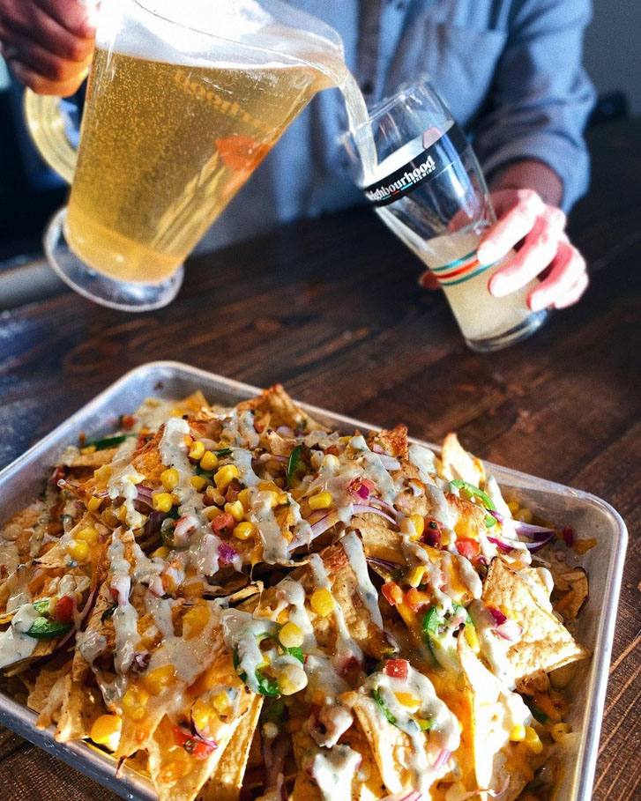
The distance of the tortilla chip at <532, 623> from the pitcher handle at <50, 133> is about 42.5 cm.
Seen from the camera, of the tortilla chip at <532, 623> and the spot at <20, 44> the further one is the spot at <20, 44>.
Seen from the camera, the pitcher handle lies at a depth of 69.0 cm.
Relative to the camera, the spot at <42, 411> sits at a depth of 69.9 cm.
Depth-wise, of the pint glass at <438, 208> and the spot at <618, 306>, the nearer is the pint glass at <438, 208>.
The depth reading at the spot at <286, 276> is 86.5 cm.
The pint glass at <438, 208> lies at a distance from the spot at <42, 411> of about 28.4 cm.
